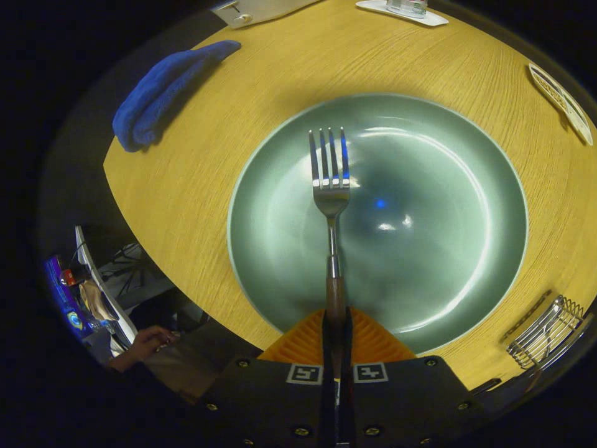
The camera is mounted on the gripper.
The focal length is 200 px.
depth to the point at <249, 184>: 5.1 inches
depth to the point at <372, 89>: 4.8 inches
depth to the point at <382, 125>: 4.5 inches
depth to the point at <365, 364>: 2.4 inches
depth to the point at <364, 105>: 4.1 inches
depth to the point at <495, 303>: 3.2 inches
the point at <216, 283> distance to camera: 7.6 inches
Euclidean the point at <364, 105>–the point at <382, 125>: 0.8 inches
